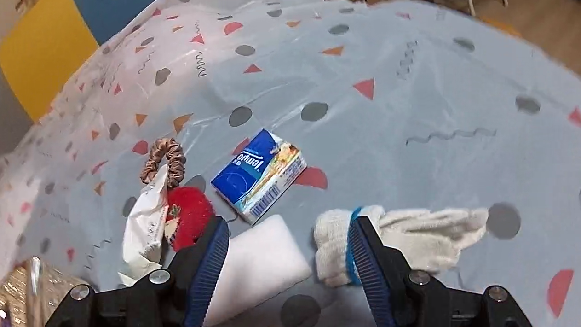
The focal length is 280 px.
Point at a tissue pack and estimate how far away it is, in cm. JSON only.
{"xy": [261, 175], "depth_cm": 23.6}
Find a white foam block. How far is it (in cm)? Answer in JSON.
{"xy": [263, 262], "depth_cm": 19.4}
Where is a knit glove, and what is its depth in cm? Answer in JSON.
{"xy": [419, 235], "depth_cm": 15.1}
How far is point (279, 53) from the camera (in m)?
0.390
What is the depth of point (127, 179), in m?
0.332
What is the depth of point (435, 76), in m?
0.268
